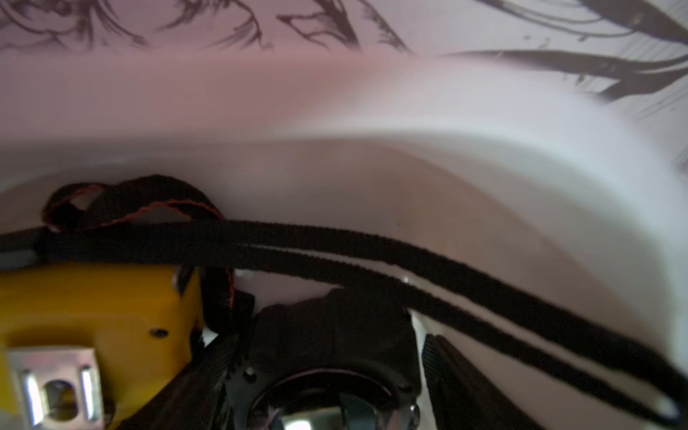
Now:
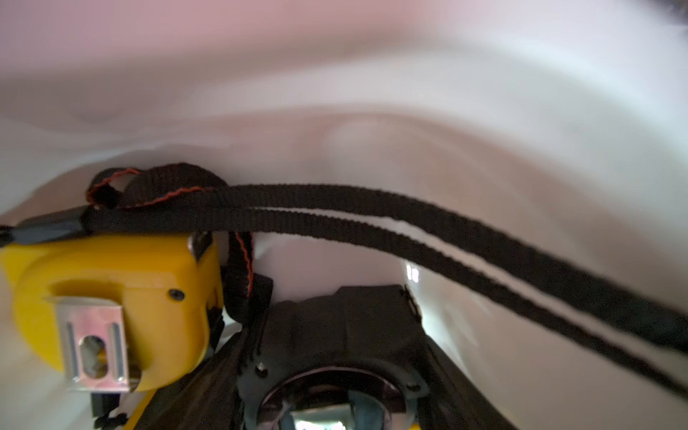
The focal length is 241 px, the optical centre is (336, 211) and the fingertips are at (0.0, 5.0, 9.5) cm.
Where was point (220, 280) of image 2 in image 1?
[200, 298]
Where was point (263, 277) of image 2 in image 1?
[245, 293]
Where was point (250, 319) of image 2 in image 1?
[236, 324]
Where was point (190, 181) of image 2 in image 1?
[166, 195]
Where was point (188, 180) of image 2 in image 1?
[164, 193]
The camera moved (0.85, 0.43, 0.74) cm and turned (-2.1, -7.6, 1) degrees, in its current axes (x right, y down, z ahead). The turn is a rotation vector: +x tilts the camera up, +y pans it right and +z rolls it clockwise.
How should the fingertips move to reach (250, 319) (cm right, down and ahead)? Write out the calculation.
Match in image 1: (236, 324)
Lens distortion: small
Without the rotation = (236, 324) rotated by (2.1, 7.6, -1) degrees = (275, 310)
Parallax in x = 275 − 250 = 25 px
Pixels from centre = 275 − 336 = -61 px
Depth = (focal length × move right − pixels from centre × move ahead) ÷ parallax = (241 × 0.85 − (-61) × 0.74) ÷ 25 = (204.85 − (-45.14)) ÷ 25 = 249.99 ÷ 25 = 10.0 cm
Right of the camera ≈ -3.5 cm
Down from the camera ≈ 4.2 cm
From the fingertips = (right, down, depth) − fingertips = (-3.5, 4.2, 10.0) − (0.0, 5.0, 9.5) = (-3.5, -0.8, 0.5) cm
Between the fingers? maybe
